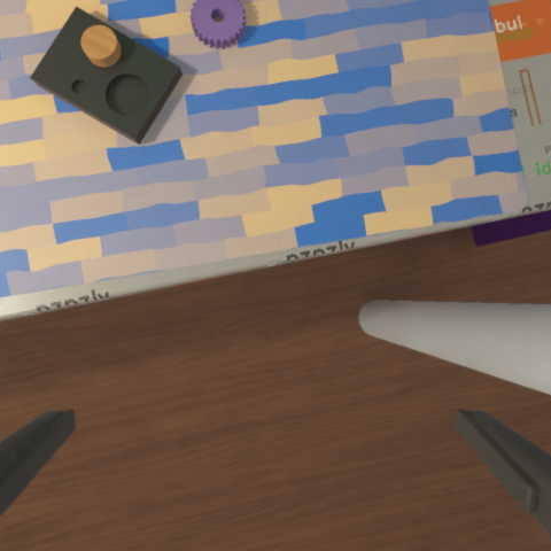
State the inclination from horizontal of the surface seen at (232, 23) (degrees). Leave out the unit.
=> 0
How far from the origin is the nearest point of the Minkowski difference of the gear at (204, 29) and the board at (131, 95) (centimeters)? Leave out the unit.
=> 2.8
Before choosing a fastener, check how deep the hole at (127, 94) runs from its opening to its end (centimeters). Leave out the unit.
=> 0.5
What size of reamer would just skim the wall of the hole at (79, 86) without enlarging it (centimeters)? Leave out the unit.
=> 1.0
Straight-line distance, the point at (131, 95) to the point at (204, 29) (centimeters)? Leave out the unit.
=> 7.0
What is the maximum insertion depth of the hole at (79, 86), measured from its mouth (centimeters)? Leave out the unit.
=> 0.3
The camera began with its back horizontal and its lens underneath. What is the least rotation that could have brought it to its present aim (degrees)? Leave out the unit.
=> 4
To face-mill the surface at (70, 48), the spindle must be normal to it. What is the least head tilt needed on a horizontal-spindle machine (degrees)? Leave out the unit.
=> 90
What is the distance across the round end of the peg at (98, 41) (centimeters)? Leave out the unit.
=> 2.3
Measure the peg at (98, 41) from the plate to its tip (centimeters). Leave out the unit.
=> 1.0
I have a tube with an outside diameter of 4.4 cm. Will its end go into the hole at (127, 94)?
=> no
